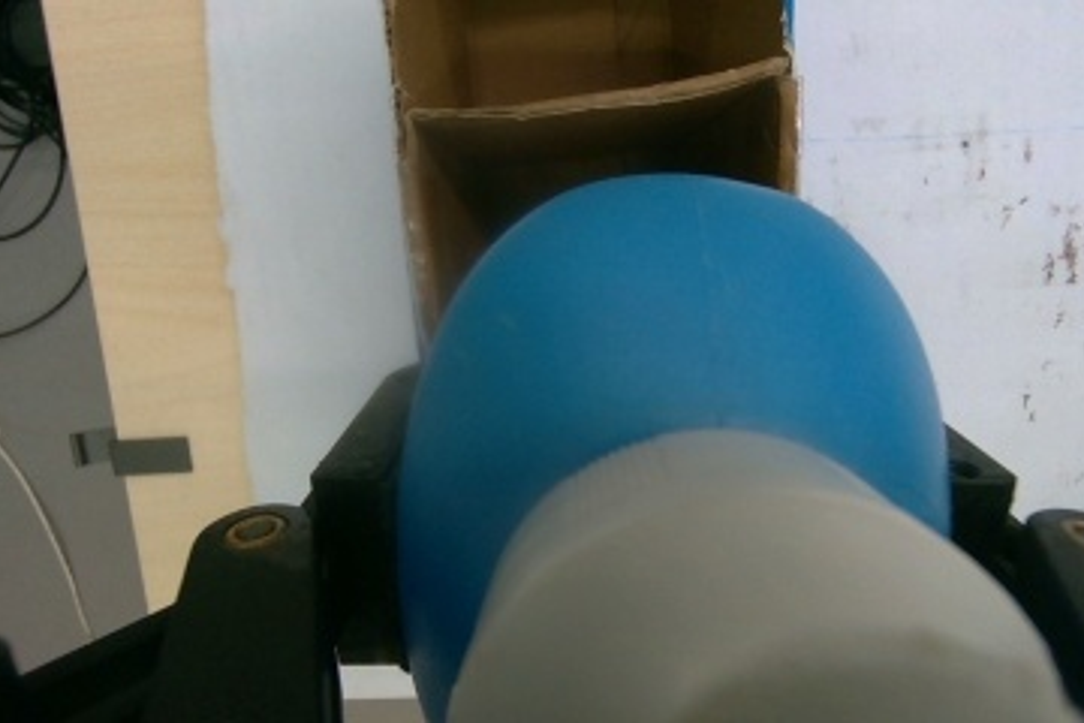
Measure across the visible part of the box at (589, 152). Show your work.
Physical span ≈ 10.0 cm
Edges: (400, 169), (796, 134)
Span in pixels = √((796 − 400)² + (169 − 134)²) = 398 px
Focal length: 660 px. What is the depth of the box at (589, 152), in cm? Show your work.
Depth = focal length × physical span / span in pixels = 660 × 10.0 / 398 = 16.6 cm
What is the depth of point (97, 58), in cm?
33.5
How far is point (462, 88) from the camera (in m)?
0.283
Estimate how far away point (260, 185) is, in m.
0.335
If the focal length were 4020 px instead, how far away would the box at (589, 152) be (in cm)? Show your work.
Depth = focal length × physical span / span in pixels = 4020 × 10.0 / 398 = 101.0 cm
